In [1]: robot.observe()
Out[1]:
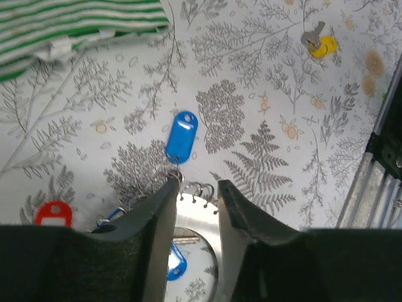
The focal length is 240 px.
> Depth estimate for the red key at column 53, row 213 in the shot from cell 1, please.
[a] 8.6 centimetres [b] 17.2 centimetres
[b]
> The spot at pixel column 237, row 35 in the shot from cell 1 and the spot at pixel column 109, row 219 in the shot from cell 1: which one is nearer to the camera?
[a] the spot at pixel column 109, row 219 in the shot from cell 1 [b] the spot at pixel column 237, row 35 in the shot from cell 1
[a]
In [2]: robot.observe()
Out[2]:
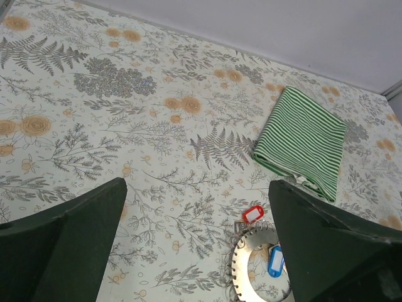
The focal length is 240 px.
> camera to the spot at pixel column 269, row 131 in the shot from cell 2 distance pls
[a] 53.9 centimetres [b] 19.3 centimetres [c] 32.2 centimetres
[a]
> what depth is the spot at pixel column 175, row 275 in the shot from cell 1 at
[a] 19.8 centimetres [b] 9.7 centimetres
[a]
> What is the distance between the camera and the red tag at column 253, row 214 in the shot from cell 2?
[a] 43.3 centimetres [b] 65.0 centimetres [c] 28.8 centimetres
[a]
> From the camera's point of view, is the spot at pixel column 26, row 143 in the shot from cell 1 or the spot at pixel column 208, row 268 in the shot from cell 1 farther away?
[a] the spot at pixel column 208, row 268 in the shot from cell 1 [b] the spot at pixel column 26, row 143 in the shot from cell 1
[a]
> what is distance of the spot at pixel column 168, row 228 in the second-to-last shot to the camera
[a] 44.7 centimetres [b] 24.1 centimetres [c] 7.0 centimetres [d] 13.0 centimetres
[d]
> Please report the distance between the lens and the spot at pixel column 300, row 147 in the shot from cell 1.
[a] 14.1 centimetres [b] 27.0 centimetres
[b]
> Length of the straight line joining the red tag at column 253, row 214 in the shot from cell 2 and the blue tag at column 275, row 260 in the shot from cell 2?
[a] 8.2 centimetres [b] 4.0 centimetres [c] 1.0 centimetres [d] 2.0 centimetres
[a]
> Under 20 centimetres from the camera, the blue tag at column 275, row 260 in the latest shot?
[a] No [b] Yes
[a]
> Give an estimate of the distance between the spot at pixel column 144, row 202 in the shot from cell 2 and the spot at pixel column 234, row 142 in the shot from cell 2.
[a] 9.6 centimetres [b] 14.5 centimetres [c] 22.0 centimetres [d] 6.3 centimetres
[c]
